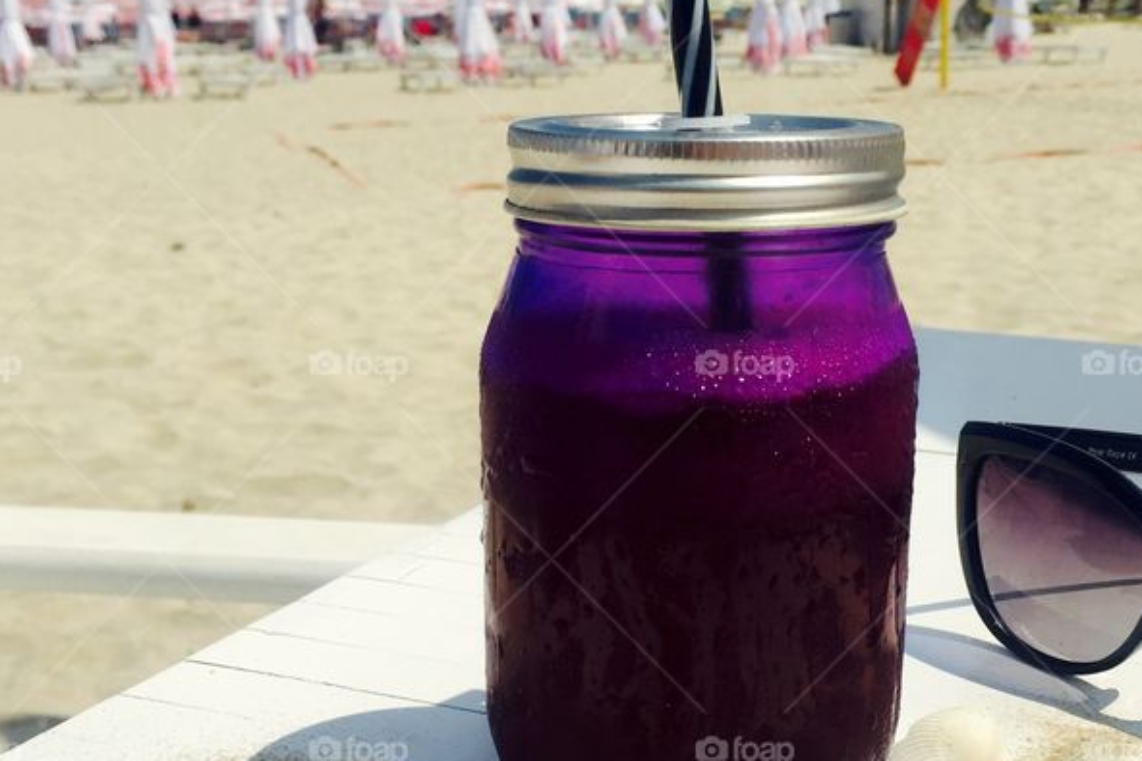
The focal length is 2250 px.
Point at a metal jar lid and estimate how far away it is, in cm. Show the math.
Pixel: (706, 172)
Opposite edges: (513, 172), (899, 172)
Size in pixels = 899 - 513 = 386 px
Real size: about 6.5 cm
Distance from the camera = focal length * real size / size in pixels = 2250 * 6.5 / 386 = 37.9 cm
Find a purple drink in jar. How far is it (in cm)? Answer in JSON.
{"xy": [696, 481], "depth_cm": 38.9}
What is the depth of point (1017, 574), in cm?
53.7
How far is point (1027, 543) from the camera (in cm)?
53.6
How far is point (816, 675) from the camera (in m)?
0.406
